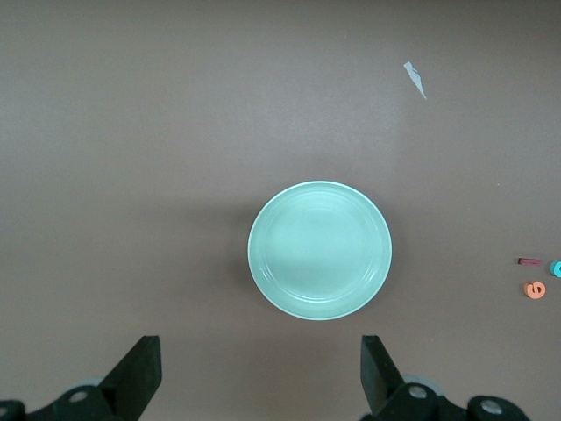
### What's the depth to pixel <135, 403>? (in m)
about 0.124 meters

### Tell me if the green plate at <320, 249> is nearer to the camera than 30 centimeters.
no

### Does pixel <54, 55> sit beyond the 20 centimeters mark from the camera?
yes

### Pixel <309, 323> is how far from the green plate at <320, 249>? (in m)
about 0.114 meters

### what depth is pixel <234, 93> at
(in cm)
about 45.9 centimeters

